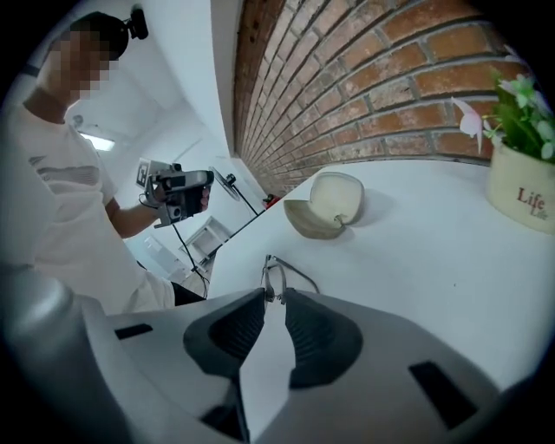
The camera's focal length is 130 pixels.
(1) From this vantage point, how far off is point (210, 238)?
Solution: Roughly 261.5 cm.
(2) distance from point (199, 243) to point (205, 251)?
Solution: Roughly 24.5 cm.
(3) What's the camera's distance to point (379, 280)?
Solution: Roughly 11.6 cm.
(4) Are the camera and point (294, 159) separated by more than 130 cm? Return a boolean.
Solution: False
